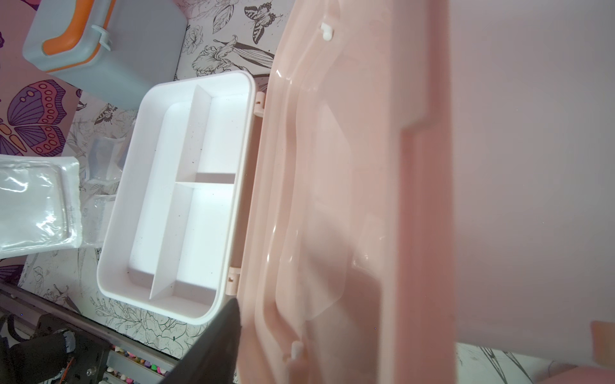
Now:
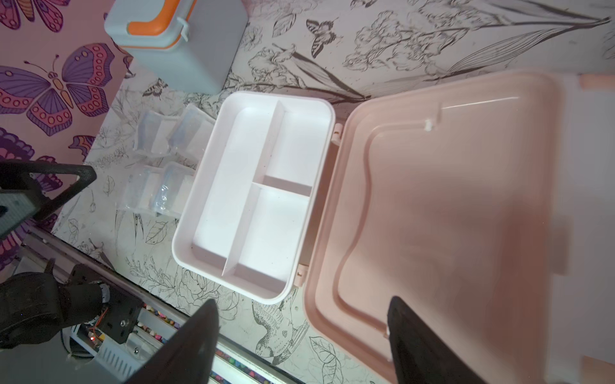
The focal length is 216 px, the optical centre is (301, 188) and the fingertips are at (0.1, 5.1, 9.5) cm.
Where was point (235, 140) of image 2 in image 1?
[164, 142]
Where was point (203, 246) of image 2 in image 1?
[139, 268]
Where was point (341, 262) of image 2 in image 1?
[273, 254]
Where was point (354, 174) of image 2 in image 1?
[280, 144]
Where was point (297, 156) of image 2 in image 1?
[226, 142]
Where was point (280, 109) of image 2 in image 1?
[202, 95]
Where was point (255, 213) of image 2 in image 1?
[190, 217]
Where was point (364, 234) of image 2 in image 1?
[295, 214]
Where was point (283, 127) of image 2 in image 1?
[211, 115]
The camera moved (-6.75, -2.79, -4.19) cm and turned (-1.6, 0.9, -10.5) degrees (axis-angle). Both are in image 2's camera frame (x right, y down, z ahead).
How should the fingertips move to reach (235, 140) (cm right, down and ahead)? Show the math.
Same point in image 1: (164, 142)
Lens distortion: small
Corrected for the turn = (164, 142) rotated by (1.6, -0.9, 10.5) degrees = (170, 110)
Parallax in x = 170 - 235 = -65 px
Pixels from centre = 170 - 301 = -131 px
Depth = (focal length * move right - pixels from centre * move ahead) / parallax = (216 * (-6.75) - (-131) * (-4.19)) / (-65) = (-1458 - 548.89) / (-65) = -2006.89 / (-65) = 30.9 cm
Right of the camera ~ -9.4 cm
Down from the camera ~ -6.4 cm
From the fingertips = (right, down, depth) - fingertips = (-9.4, -6.4, 30.9) - (0.1, 5.1, 9.5) = (-9.5, -11.5, 21.4) cm
Is that point where the fingertips would close? no
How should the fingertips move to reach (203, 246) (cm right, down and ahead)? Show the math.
Same point in image 1: (139, 268)
Lens distortion: small
Corrected for the turn = (139, 268) rotated by (1.6, -0.9, 10.5) degrees = (124, 231)
Parallax in x = 124 - 203 = -79 px
Pixels from centre = 124 - 301 = -177 px
Depth = (focal length * move right - pixels from centre * move ahead) / parallax = (216 * (-6.75) - (-177) * (-4.19)) / (-79) = (-1458 - 741.63) / (-79) = -2199.63 / (-79) = 27.8 cm
Right of the camera ~ -12.7 cm
Down from the camera ~ 7.0 cm
From the fingertips = (right, down, depth) - fingertips = (-12.7, 7.0, 27.8) - (0.1, 5.1, 9.5) = (-12.8, 1.9, 18.3) cm
Is that point where the fingertips would close? no
